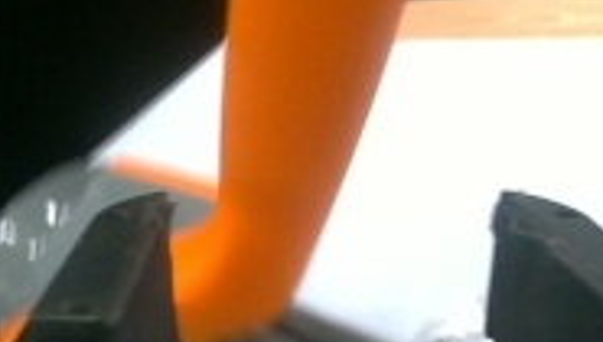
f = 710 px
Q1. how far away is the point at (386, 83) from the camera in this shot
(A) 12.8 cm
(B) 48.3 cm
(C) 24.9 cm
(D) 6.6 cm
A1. (B) 48.3 cm

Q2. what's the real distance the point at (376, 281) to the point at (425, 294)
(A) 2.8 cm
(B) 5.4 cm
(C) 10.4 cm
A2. (A) 2.8 cm

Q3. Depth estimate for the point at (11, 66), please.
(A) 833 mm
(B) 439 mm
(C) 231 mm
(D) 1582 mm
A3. (A) 833 mm

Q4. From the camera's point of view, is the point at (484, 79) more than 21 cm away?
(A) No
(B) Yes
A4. (B) Yes

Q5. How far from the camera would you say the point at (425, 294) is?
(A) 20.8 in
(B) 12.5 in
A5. (B) 12.5 in

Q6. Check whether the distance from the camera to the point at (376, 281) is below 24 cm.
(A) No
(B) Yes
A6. (A) No

